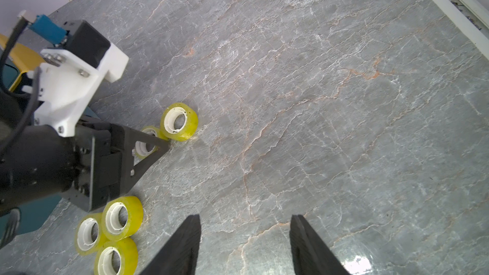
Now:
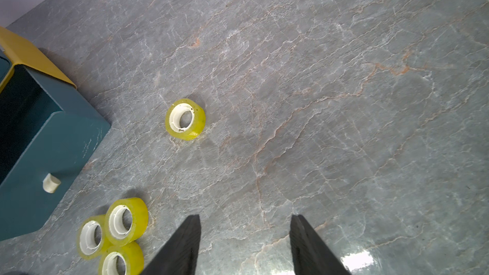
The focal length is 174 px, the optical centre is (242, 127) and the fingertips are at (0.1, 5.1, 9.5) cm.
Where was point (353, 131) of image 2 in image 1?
[331, 130]
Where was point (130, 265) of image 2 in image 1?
[124, 259]
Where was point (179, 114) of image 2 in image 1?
[173, 117]
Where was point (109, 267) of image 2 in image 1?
[105, 262]
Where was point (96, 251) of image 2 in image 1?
[93, 247]
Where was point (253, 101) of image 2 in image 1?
[242, 104]
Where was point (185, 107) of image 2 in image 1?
[179, 111]
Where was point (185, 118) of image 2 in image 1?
[179, 121]
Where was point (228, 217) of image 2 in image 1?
[218, 212]
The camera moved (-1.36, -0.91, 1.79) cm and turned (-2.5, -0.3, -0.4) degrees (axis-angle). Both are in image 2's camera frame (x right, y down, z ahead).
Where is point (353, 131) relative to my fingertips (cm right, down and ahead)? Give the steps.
In image 1: (331, 130)
Lens distortion: small
Without the rotation = (331, 130) rotated by (2.5, 0.3, 0.4) degrees = (332, 123)
Disparity in x = 332 - 353 = -21 px
Pixels from centre = 332 - 242 = 90 px
Depth = (focal length × move right - pixels from centre × move ahead) / disparity = (174 × (-1.36) - 90 × 1.79) / (-21) = (-236.64 - 161.1) / (-21) = -397.74 / (-21) = 18.9 cm
Right of the camera = (x - centre x) × depth / focal length = (353 - 242) × 18.9 / 174 = 12.1 cm
Down from the camera = (y - centre y) × depth / focal length = (131 - 127) × 18.9 / 174 = 0.4 cm
Offset = (right, down, depth) - fingertips = (12.1, 0.4, 18.9) - (0.1, 5.1, 9.5) = (12.0, -4.7, 9.4) cm
Between the fingers? no
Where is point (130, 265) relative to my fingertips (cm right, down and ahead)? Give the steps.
In image 1: (124, 259)
Lens distortion: small
Without the rotation = (124, 259) rotated by (2.5, 0.3, 0.4) degrees = (128, 246)
Disparity in y = 246 - 265 = -19 px
Pixels from centre = 246 - 127 = 119 px
Depth = (focal length × move down - pixels from centre × move ahead) / disparity = (174 × (-0.91) - 119 × 1.79) / (-19) = (-158.34 - 213.01) / (-19) = -371.35 / (-19) = 19.5 cm
Right of the camera ≈ -12.7 cm
Down from the camera ≈ 14.4 cm
Offset = (right, down, depth) - fingertips = (-12.7, 14.4, 19.5) - (0.1, 5.1, 9.5) = (-12.8, 9.3, 10.0) cm
Between the fingers? no
